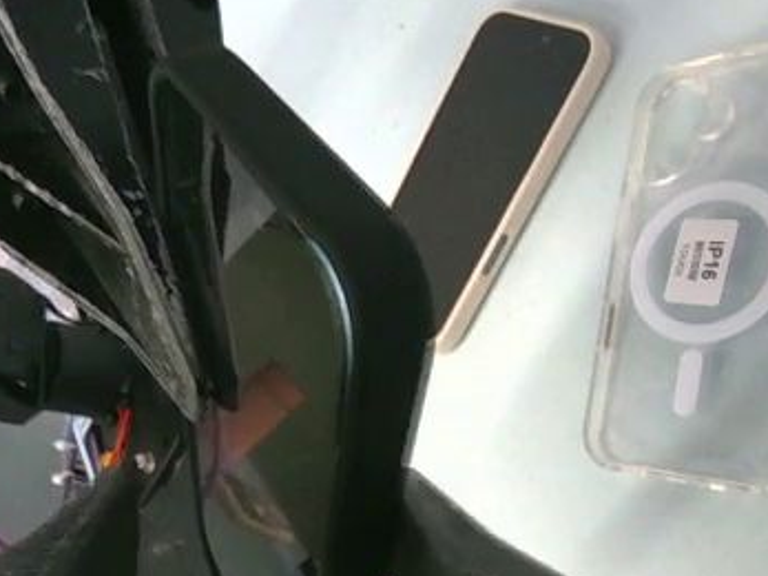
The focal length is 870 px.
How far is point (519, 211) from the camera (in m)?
0.363
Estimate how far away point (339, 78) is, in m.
0.495
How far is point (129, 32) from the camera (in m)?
0.166
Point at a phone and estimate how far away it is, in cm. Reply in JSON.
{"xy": [532, 74], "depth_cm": 36.6}
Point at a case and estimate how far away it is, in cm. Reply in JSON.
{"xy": [733, 213], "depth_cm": 28.9}
